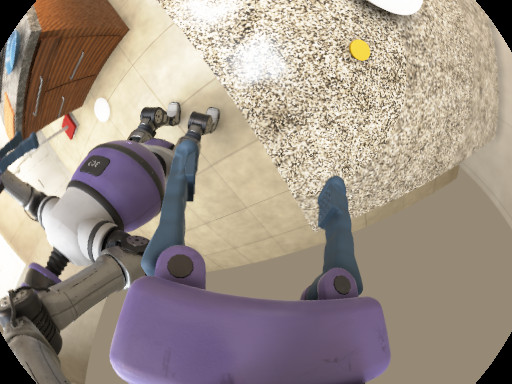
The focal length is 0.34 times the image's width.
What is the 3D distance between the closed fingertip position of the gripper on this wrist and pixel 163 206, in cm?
8.2

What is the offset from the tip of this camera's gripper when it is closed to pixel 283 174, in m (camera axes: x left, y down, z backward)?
(-0.071, -0.033, -0.350)

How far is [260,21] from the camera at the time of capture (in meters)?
0.24

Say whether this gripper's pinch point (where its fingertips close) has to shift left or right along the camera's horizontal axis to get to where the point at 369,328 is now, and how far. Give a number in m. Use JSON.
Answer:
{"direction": "right", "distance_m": 0.030}

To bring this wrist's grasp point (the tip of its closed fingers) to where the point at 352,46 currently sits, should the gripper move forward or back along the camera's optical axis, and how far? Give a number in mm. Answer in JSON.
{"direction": "forward", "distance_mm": 112}

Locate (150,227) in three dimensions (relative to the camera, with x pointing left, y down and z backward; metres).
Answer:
(1.571, 0.529, -2.257)

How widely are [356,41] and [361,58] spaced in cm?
4.2

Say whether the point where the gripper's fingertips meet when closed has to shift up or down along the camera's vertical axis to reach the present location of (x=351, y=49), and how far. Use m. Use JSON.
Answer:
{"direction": "up", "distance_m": 0.294}

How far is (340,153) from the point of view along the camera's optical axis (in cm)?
43.0

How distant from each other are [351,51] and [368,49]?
0.05 meters

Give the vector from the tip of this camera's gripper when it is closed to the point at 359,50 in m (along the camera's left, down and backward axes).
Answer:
(-0.222, -0.296, -0.114)

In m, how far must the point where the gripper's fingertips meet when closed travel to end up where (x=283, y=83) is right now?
0.30

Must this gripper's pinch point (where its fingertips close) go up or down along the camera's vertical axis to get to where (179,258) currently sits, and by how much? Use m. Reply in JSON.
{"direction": "down", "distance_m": 0.039}

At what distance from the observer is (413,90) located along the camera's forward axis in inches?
11.01

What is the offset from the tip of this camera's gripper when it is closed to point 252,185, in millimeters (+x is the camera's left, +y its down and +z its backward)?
(40, -46, -1548)

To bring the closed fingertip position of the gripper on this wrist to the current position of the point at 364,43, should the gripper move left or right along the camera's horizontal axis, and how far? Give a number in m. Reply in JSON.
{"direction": "right", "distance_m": 0.234}

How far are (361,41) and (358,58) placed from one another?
4.5 centimetres

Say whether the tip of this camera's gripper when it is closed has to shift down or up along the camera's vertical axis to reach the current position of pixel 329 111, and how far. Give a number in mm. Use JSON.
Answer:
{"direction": "up", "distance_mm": 175}

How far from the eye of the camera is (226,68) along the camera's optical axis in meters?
0.31

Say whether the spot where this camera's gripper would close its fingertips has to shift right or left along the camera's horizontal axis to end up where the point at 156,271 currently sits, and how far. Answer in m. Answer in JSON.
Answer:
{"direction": "left", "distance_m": 0.039}
